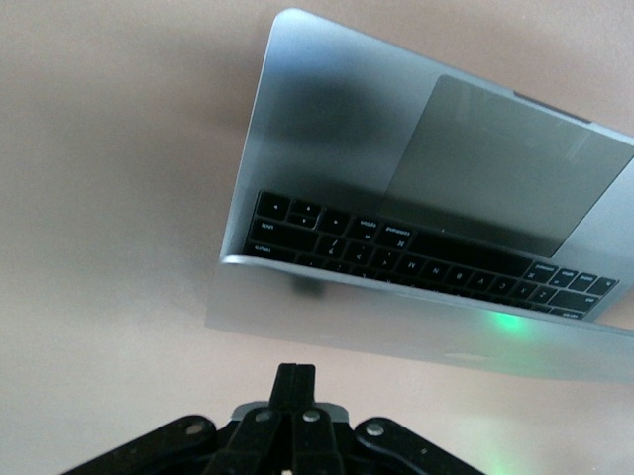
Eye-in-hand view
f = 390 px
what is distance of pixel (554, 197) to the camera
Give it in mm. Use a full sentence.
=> Pixel (554, 197) sits 238 millimetres from the camera.
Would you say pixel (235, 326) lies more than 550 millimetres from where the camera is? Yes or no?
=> No
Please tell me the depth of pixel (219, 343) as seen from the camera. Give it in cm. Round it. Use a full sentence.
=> The distance from the camera to pixel (219, 343) is 30 centimetres.
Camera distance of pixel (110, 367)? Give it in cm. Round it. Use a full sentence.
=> Looking through the camera, pixel (110, 367) is about 30 centimetres away.
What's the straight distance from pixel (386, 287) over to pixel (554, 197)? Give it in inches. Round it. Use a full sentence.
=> As the crow flies, pixel (386, 287) to pixel (554, 197) is 5 inches.
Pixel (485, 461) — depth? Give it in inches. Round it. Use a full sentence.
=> From where the picture was taken, pixel (485, 461) is about 18 inches away.
